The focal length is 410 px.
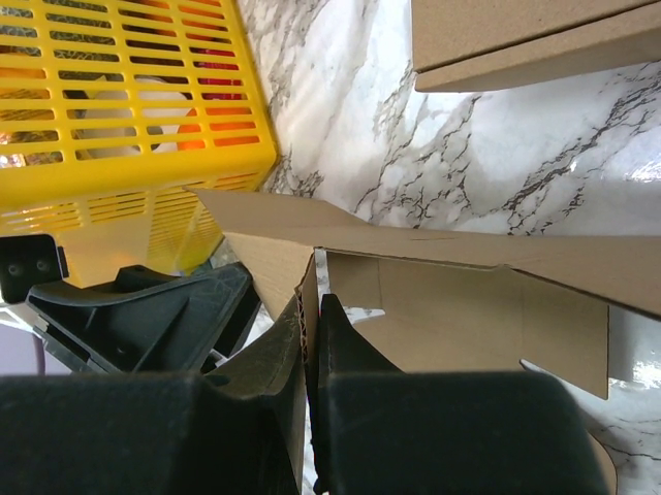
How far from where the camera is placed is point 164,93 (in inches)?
12.63

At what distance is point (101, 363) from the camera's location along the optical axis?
0.21 metres

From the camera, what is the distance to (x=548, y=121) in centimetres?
15.7

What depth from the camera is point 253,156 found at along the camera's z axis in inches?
13.79

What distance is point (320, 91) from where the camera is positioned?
29.4 centimetres

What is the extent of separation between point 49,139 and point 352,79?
0.21m

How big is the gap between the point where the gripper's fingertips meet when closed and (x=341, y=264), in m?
0.15

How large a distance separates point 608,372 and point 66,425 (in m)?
0.18

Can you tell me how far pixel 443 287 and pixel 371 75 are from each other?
133 millimetres

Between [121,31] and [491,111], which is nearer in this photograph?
[491,111]

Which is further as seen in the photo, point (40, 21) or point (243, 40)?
point (243, 40)

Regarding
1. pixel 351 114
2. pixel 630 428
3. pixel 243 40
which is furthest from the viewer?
pixel 243 40

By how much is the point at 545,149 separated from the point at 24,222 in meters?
0.33

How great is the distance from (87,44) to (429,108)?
0.26m

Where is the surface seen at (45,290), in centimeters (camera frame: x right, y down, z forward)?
(-15.8, 2.2, 22.0)

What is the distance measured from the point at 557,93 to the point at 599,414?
12.8 cm

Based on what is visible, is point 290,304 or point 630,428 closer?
point 290,304

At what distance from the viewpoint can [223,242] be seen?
59.4 cm

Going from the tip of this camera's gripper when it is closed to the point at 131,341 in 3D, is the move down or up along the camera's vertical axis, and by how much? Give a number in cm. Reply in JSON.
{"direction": "down", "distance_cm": 3.1}

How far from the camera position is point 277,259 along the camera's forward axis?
0.585 feet

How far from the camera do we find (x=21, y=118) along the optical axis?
27.0 centimetres

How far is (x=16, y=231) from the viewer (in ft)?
0.94

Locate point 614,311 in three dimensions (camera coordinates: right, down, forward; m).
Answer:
(0.105, 0.023, 0.150)

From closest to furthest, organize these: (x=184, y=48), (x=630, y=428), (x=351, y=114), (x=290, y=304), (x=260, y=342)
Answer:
(x=260, y=342), (x=290, y=304), (x=630, y=428), (x=351, y=114), (x=184, y=48)

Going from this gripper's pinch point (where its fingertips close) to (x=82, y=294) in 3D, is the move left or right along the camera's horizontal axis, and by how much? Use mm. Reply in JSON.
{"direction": "left", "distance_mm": 134}

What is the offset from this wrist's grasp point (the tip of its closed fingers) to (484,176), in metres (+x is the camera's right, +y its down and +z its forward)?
(0.076, -0.053, 0.038)

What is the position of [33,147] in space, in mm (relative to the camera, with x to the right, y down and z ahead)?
(-193, -66, 258)
